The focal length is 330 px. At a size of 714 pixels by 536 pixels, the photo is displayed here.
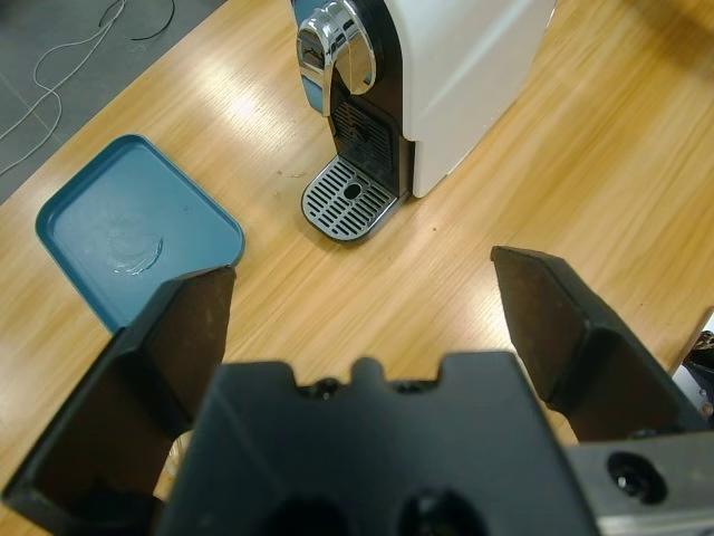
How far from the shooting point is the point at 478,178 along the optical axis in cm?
35.3

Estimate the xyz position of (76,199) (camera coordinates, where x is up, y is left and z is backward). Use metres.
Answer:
(0.109, 0.349, -0.397)

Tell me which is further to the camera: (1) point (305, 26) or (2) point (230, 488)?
(1) point (305, 26)

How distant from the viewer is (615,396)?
0.240 ft

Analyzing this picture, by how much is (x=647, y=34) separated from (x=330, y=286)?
1.588 ft

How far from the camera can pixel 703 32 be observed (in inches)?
14.70

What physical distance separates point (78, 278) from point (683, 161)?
663 millimetres

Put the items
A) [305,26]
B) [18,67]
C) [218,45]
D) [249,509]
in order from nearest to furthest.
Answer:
[249,509] < [305,26] < [218,45] < [18,67]

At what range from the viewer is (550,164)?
34.8cm

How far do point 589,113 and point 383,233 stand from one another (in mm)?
264

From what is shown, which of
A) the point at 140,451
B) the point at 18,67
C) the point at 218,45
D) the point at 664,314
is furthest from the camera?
the point at 18,67

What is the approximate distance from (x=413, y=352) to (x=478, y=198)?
0.573 ft

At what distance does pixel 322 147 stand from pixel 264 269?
0.516ft

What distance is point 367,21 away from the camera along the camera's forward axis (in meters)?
0.179

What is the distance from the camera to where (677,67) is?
364 millimetres

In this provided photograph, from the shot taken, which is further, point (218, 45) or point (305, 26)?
point (218, 45)

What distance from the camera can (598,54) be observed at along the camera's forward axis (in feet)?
1.242

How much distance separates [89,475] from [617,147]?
1.527ft

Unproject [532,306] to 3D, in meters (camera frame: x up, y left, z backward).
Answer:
(-0.005, -0.050, -0.099)

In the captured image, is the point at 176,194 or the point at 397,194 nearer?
the point at 397,194

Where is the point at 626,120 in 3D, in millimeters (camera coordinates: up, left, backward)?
(183, -284, -353)

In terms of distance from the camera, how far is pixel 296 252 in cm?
35.3

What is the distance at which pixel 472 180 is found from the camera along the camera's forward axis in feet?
1.159
